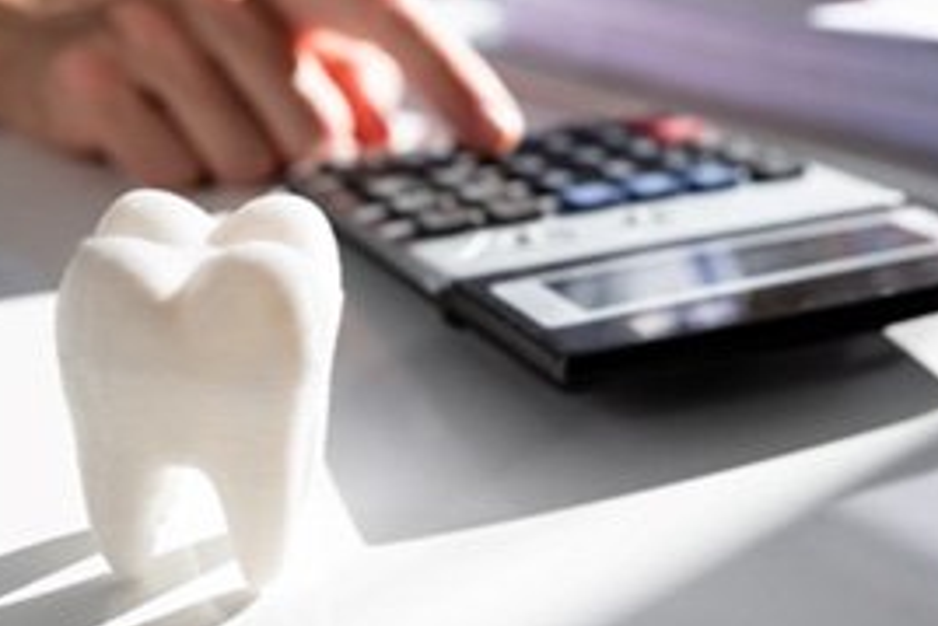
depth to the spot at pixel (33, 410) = 55 cm
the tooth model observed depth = 48 cm
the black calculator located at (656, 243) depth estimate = 60 cm
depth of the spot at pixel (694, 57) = 80 cm
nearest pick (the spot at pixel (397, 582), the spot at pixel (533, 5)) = The spot at pixel (397, 582)
